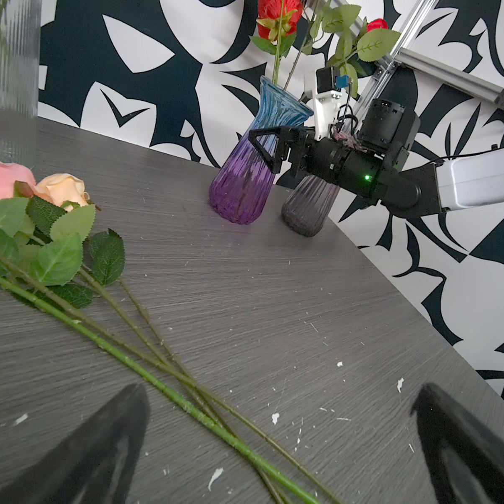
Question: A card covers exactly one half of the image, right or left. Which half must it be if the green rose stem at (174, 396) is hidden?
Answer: left

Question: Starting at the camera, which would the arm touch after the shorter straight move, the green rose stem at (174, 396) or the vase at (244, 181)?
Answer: the green rose stem

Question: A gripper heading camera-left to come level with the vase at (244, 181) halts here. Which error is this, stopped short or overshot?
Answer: stopped short

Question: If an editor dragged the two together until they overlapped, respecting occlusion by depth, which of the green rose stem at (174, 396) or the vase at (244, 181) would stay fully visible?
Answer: the green rose stem

